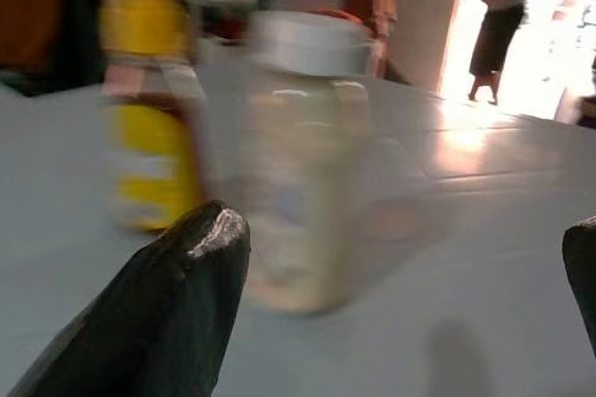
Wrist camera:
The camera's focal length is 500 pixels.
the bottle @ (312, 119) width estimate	4.8 cm.
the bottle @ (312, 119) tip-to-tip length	14.2 cm.
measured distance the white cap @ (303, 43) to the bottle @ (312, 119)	3.1 cm.
